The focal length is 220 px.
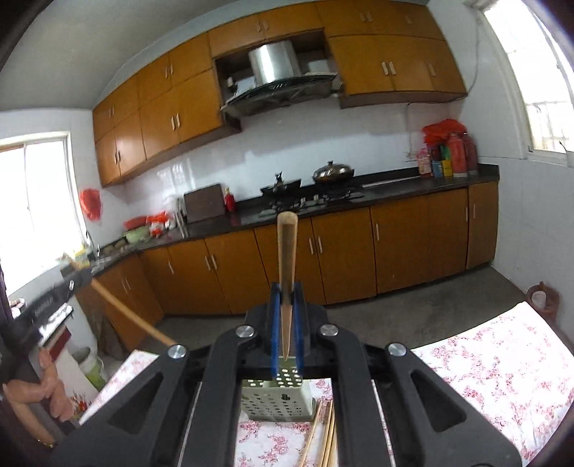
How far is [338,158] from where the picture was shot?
1.73 meters

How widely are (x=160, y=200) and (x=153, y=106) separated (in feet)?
3.31

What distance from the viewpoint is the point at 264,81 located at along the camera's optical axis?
4.373 ft

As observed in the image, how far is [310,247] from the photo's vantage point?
4.595 ft

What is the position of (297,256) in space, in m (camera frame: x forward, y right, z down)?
(1.431, 0.076, 0.142)

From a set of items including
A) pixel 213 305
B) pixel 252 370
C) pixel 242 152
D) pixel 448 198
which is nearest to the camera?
pixel 252 370

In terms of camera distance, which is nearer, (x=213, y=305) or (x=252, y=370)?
(x=252, y=370)

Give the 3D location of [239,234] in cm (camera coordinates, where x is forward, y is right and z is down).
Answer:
(142.9, -30.9, -0.1)

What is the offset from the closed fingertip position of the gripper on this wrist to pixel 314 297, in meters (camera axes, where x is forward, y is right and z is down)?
(1.391, 0.197, 0.415)

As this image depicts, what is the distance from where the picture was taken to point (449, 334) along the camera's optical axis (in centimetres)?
92.8

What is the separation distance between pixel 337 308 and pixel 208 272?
0.99 metres

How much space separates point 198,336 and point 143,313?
0.55m

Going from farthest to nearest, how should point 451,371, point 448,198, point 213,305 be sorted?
point 213,305 > point 448,198 > point 451,371

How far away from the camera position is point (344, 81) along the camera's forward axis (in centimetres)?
121.7

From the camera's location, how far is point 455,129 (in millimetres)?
1256

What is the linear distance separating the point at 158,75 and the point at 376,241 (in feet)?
7.28

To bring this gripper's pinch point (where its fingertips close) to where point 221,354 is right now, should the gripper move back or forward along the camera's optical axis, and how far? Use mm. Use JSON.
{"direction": "back", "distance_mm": 68}

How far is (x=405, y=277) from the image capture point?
1.39 metres

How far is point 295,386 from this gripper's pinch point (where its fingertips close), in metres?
0.22

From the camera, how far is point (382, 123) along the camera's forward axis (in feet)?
5.17

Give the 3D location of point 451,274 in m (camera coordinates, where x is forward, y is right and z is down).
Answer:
(1.330, 1.269, 0.306)

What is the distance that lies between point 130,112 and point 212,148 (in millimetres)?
935

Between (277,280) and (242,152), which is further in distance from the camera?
(242,152)

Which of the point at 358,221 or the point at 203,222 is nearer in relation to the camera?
the point at 358,221

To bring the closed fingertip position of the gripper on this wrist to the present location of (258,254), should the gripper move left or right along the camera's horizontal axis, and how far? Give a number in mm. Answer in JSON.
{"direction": "left", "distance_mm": 185}

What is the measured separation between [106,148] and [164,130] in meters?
0.86

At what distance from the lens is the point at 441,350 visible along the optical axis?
0.34 m
